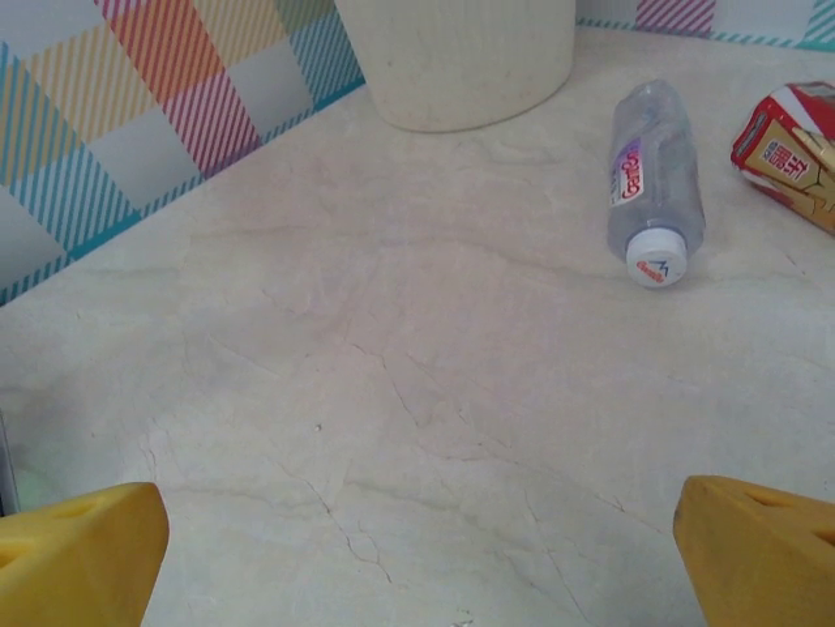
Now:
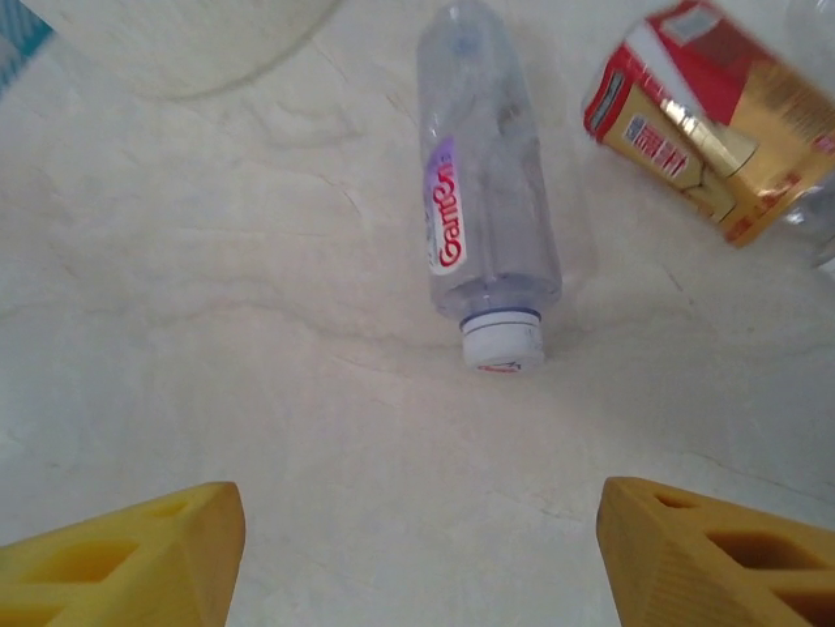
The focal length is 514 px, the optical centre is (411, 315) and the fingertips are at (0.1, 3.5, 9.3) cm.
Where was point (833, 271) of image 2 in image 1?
out of view
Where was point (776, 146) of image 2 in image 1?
out of view
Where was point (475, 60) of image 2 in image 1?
[661, 108]
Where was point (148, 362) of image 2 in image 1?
[375, 263]
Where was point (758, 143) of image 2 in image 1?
out of view
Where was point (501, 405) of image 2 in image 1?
[644, 312]
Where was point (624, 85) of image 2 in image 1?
[766, 121]
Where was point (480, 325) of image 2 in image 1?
[643, 234]
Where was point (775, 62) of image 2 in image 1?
out of view
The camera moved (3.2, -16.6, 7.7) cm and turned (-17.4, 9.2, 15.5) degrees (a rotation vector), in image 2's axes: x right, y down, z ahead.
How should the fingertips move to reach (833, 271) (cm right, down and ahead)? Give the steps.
Same point in image 1: out of view, so can't triangulate
Depth ≈ 19.8 cm
Right of the camera = (x - centre x) × depth / focal length = (833 - 411) × 19.8 / 514 = 16.3 cm
Down from the camera = (y - centre y) × depth / focal length = (271 - 315) × 19.8 / 514 = -1.7 cm
From the fingertips = (right, down, depth) - fingertips = (16.3, -1.7, 19.8) - (0.1, 3.5, 9.3) = (16.2, -5.2, 10.5) cm
Would closing now pinch that exact spot? no
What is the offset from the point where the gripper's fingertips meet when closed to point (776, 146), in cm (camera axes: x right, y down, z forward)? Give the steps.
Same point in image 1: out of view, so can't triangulate
Depth ≈ 18.2 cm
Right of the camera ≈ 13.1 cm
Down from the camera ≈ -6.0 cm
From the fingertips = (right, down, depth) - fingertips = (13.1, -6.0, 18.2) - (0.1, 3.5, 9.3) = (13.0, -9.5, 8.9) cm
Would closing now pinch that exact spot? no
